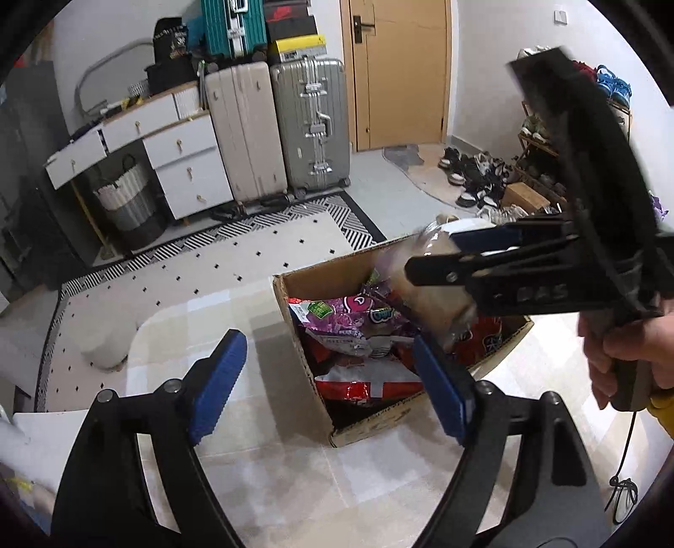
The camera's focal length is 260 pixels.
The spot at pixel 148,104 is at a depth of 94.1 cm.
Between the spot at pixel 190,292 and the spot at pixel 435,216, the more distant from the lens is the spot at pixel 435,216.
The camera is separated from the spot at pixel 261,333 by 35.6 cm.
Out of the spot at pixel 206,224 and the spot at pixel 362,122, closest to the camera is the spot at pixel 206,224.
The vector from the spot at pixel 435,216 to the spot at pixel 206,224 has a length of 142.5 cm.
